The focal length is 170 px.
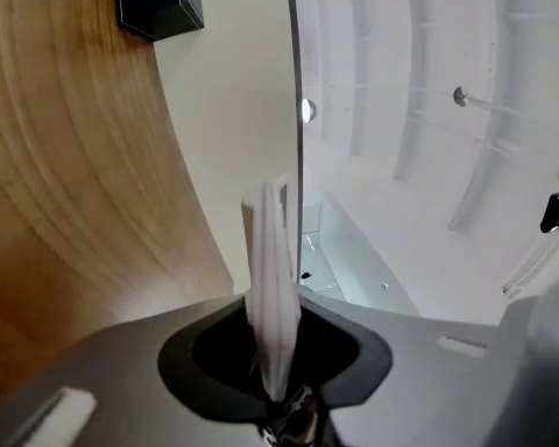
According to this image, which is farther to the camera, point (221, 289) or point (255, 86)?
point (221, 289)

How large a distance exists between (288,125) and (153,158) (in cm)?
26.4

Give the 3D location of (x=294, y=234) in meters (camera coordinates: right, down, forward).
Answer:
(0.046, 0.036, 0.561)

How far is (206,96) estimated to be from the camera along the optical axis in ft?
0.864

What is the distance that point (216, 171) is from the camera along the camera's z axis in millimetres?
368

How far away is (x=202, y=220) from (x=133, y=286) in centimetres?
28.0

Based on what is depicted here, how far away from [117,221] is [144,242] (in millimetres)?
50

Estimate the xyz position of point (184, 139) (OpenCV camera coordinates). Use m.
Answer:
(-0.194, -0.169, 0.305)

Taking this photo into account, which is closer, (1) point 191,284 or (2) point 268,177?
(1) point 191,284

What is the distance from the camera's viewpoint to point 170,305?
0.209 meters

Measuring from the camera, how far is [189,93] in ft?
0.828

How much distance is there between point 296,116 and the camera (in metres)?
0.326

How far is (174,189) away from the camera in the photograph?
27.9 cm

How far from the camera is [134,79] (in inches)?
5.95

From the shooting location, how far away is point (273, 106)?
303mm

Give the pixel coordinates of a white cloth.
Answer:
[267,245]

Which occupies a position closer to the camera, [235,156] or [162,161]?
[162,161]

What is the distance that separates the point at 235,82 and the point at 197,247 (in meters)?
0.341
